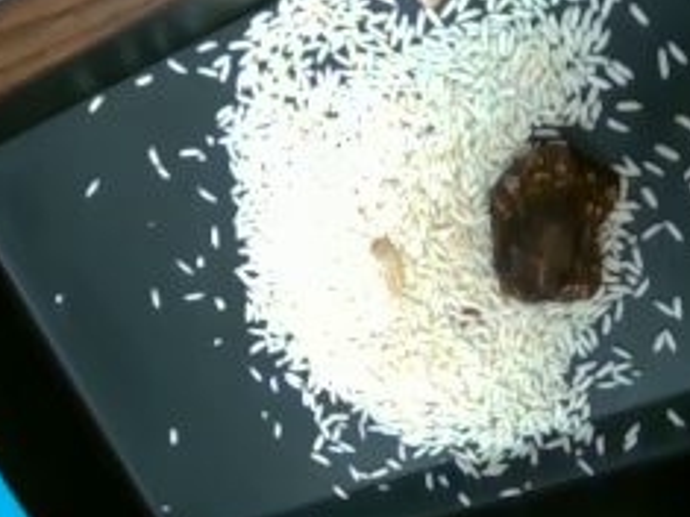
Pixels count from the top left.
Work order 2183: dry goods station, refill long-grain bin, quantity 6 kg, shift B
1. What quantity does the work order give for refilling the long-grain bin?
The work order gives a quantity of 6 kg.
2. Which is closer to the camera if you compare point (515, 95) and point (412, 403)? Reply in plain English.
Point (515, 95) is nearer the lens.
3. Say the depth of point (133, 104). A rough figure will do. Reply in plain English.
Approximately 28cm.
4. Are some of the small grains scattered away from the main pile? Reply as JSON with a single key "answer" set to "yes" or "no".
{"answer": "yes"}
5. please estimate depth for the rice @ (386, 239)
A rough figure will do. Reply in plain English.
27cm.
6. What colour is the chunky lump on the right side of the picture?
Dark brown
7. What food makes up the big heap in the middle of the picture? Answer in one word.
Rice
